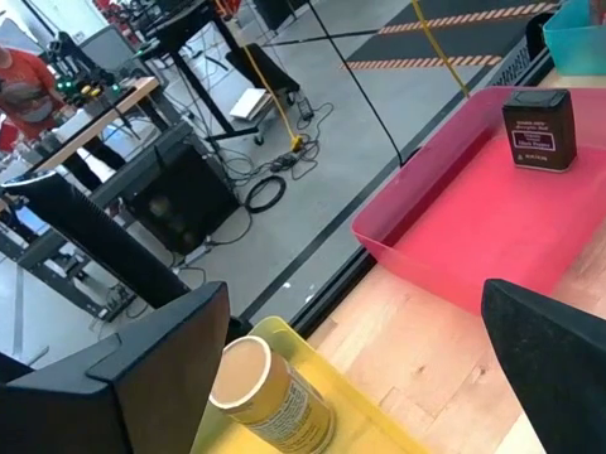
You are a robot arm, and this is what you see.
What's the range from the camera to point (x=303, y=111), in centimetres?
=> Around 317 cm.
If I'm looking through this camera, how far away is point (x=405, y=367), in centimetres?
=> Looks like 36 cm.
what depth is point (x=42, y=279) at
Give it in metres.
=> Depth: 2.49 m.
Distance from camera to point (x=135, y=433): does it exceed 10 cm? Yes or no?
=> no
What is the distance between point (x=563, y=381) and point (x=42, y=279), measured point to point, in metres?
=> That's roughly 2.92 m.
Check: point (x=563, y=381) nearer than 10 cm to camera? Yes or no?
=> yes
